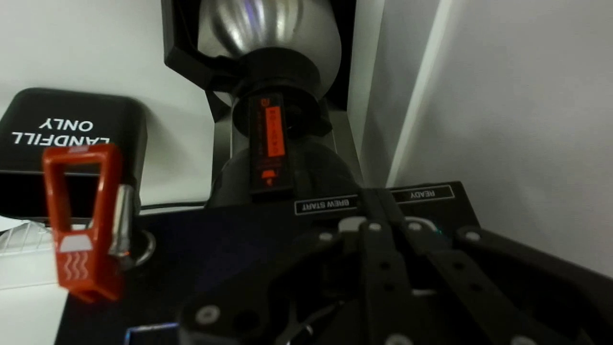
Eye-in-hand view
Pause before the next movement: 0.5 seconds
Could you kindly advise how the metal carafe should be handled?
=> Hold it by its black handle and keep it upright, as it may contain hot liquid.
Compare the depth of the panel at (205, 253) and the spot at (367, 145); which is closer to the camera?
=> panel at (205, 253)
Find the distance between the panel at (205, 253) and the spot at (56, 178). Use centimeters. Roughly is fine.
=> 8
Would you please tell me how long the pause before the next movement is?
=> The pause before the next movement is 0.5 seconds.
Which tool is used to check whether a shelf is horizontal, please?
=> A spirit level
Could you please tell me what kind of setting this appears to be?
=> A coffee-making area
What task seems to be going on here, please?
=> The gripper seems to be reaching toward the controls of a coffee brewer.
